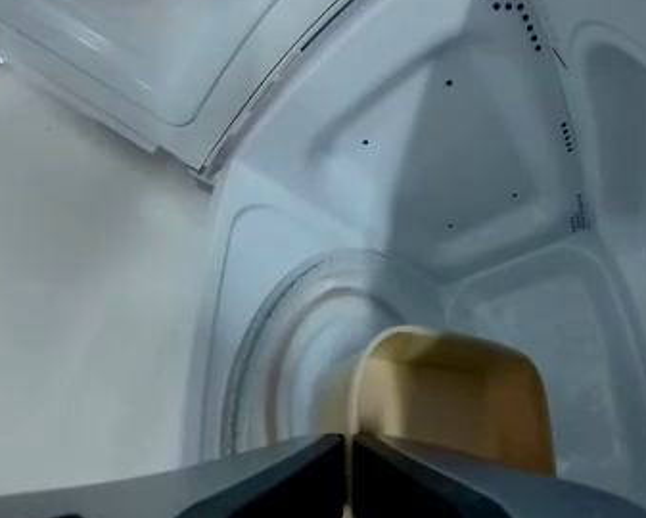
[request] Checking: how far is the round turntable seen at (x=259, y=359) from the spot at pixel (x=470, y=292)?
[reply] 25.9 centimetres
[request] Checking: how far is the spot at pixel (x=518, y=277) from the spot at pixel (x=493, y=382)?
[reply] 15.2 centimetres
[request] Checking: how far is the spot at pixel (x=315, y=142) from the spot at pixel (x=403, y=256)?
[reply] 14.7 centimetres
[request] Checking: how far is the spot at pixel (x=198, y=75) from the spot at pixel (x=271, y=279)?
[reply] 12.1 centimetres
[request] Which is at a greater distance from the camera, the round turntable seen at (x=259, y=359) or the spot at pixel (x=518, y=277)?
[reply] the spot at pixel (x=518, y=277)
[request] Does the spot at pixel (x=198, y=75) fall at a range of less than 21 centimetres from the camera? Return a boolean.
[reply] true
